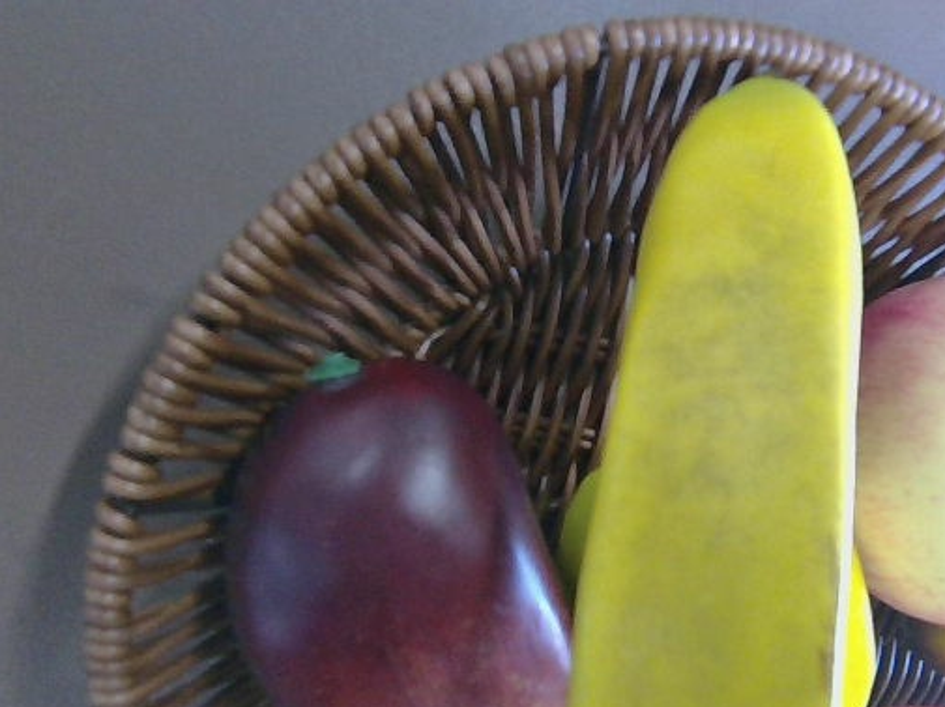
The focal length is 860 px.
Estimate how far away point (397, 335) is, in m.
0.182
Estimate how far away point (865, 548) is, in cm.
19.0
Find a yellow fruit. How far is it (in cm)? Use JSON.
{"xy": [713, 588], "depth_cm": 11.5}
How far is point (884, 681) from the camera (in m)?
0.254
